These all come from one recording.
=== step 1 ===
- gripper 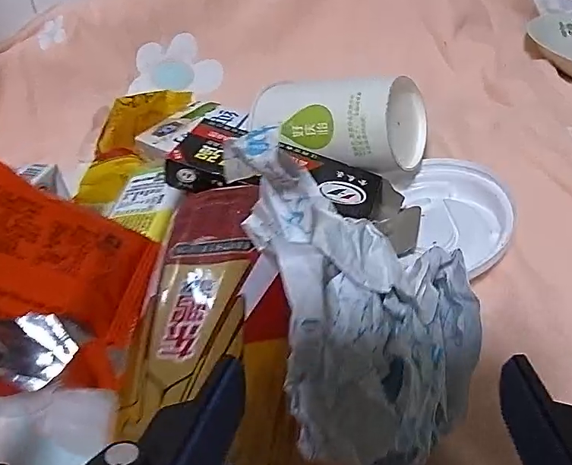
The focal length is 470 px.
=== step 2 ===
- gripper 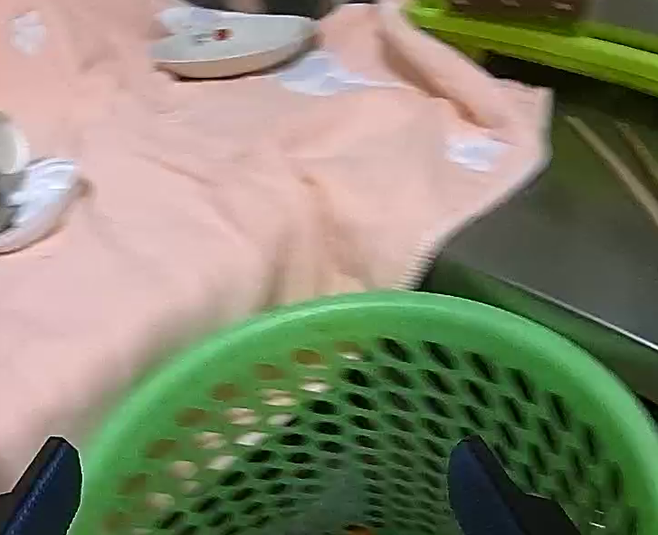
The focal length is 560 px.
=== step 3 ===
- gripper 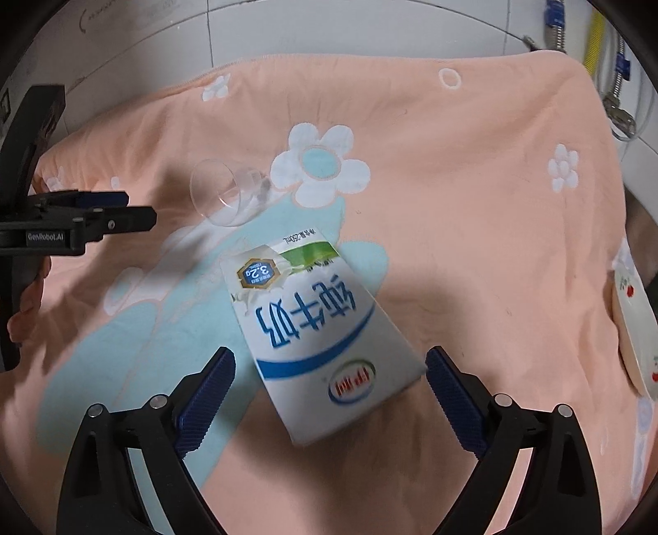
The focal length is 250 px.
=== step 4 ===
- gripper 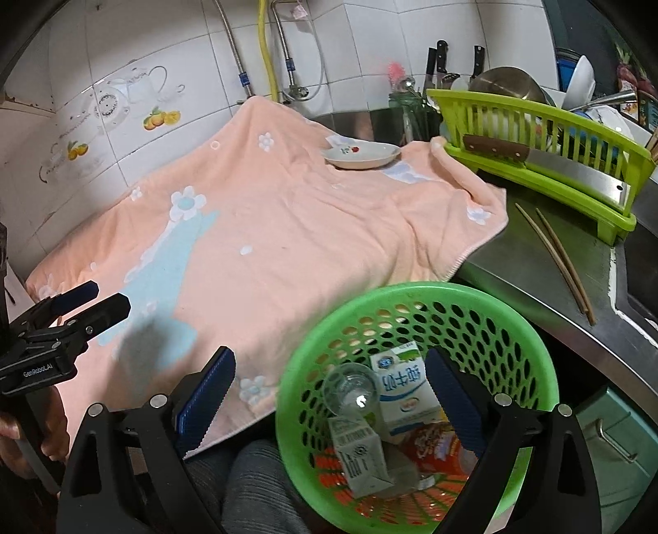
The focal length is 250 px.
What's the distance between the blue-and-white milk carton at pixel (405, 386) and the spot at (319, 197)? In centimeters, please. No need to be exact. 31 centimetres
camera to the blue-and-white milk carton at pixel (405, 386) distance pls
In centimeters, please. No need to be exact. 26 centimetres
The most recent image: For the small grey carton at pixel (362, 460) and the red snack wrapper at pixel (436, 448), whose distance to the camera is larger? the red snack wrapper
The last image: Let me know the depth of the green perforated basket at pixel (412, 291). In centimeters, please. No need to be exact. 28 centimetres
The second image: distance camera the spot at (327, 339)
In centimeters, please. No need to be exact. 29 centimetres
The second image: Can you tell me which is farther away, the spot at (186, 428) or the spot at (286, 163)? the spot at (286, 163)
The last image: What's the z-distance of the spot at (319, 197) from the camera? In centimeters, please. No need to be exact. 41 centimetres
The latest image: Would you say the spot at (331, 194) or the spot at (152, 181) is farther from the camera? the spot at (152, 181)
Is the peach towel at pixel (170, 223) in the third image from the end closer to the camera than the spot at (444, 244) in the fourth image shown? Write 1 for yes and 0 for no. 0
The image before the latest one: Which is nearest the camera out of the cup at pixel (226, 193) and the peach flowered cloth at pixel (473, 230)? the peach flowered cloth
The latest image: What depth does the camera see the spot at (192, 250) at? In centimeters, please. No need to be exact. 39 centimetres
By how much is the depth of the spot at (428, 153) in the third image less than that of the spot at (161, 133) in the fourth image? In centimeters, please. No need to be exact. 25 centimetres
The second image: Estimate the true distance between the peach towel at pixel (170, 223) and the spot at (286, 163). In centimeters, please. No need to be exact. 8 centimetres
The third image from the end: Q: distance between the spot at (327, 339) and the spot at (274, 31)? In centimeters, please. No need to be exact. 44 centimetres
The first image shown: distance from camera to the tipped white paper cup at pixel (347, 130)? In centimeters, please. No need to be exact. 23 centimetres
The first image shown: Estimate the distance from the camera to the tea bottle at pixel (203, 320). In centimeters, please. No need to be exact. 15 centimetres
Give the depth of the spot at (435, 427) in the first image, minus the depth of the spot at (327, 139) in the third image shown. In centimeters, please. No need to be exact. -9 centimetres
